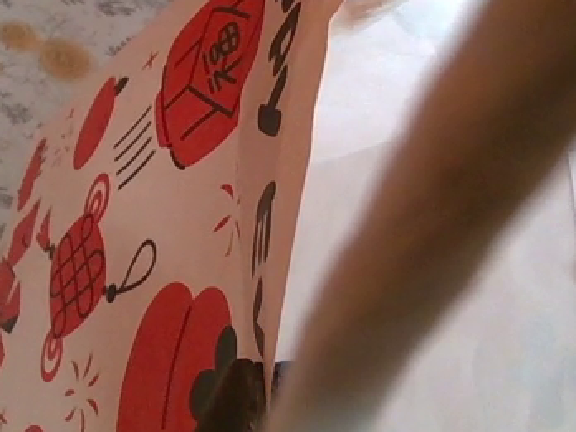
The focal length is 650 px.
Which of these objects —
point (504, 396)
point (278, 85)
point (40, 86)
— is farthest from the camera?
point (40, 86)

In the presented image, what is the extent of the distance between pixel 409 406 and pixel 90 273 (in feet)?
0.315

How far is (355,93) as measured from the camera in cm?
16.3

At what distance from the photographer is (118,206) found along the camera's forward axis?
0.399 ft

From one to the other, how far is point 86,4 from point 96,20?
1.8 cm

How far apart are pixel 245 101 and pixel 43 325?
0.071 metres

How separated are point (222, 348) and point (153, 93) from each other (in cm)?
5.8

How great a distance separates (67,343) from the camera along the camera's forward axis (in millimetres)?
123

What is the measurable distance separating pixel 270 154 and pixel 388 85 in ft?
0.288

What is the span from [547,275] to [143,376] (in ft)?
0.467

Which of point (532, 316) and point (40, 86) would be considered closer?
point (532, 316)

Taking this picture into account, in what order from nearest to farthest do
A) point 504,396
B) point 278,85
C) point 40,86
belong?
point 278,85 < point 504,396 < point 40,86

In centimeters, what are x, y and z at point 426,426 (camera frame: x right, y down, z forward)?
(3.6, 5.5, 17.7)

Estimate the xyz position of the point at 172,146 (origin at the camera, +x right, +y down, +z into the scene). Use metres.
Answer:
(-0.020, -0.012, 0.111)

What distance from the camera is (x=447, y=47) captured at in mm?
158

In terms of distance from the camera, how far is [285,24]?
90mm

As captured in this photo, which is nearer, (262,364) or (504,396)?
(262,364)

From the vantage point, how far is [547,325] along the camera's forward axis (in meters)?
0.198

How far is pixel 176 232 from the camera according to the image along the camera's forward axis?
103 mm

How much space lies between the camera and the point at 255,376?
3.37 inches

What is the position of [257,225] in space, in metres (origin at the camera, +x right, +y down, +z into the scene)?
(-0.004, 0.001, 0.081)

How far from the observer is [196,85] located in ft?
0.363

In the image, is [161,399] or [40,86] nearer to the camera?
[161,399]
